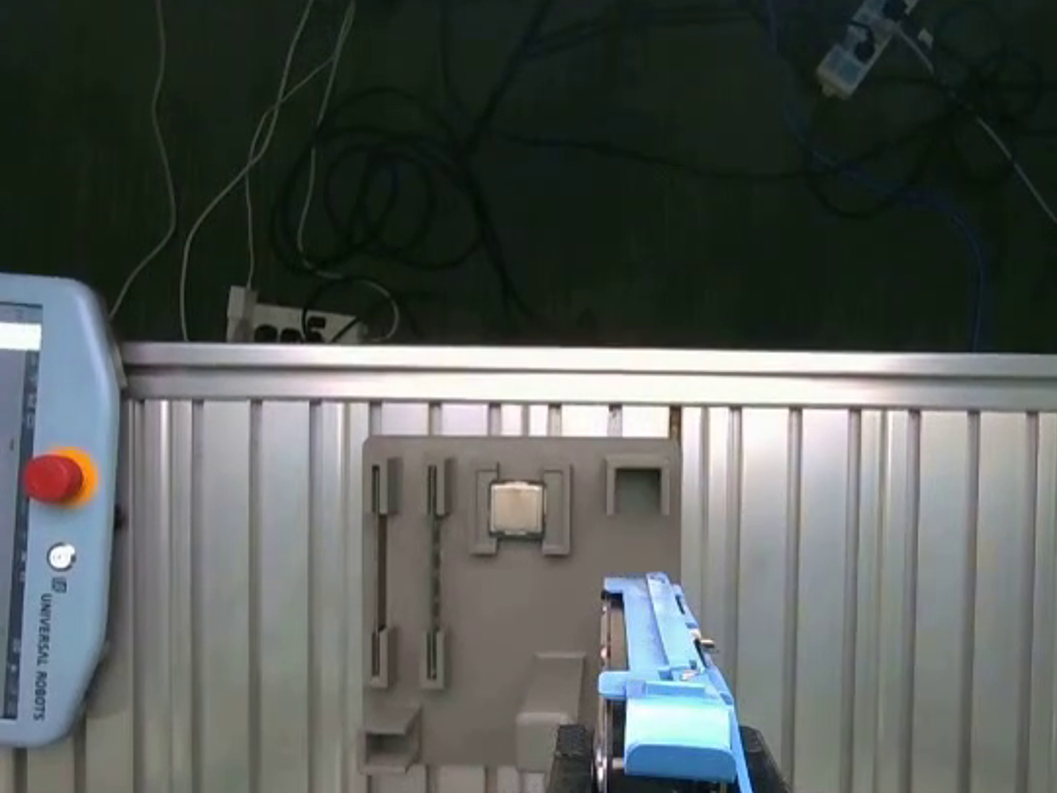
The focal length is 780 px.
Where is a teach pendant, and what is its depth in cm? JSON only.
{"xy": [45, 523], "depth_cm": 47.6}
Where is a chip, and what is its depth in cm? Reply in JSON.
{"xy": [515, 508], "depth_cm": 49.2}
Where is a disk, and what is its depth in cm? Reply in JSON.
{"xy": [666, 699], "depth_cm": 13.1}
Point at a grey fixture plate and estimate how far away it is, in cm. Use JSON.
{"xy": [515, 625], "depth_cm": 50.3}
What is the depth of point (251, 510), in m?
0.511
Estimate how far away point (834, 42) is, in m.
1.314
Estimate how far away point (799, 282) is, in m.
1.335
